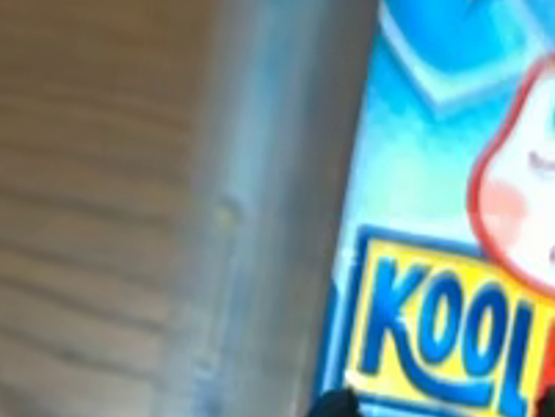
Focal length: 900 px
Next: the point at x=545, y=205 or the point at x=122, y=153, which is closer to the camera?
point at x=545, y=205
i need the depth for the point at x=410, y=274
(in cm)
19.6
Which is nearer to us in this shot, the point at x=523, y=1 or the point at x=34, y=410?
point at x=523, y=1
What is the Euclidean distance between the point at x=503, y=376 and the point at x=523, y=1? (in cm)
8.2
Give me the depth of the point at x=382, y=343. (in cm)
20.0
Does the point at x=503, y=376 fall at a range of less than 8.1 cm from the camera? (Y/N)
N
